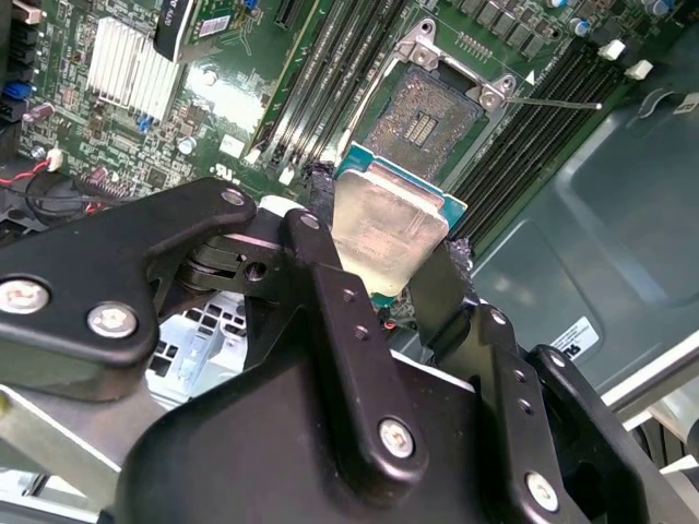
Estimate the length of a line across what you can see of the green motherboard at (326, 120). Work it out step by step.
Actual size ≈ 33.7 cm
Edge pixels: (43, 120), (600, 120)
Size in pixels = 600 - 43 = 557 px
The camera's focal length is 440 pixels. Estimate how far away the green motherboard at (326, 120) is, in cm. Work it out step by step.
Depth = focal length * actual size / size in pixels = 440 * 33.7 / 557 = 26.6 cm
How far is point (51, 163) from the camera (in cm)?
27.5
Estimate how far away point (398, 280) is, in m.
0.160
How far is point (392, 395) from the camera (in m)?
0.068
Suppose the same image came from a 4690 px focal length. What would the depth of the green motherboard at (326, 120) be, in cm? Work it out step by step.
Depth = focal length * actual size / size in pixels = 4690 * 33.7 / 557 = 283.8 cm
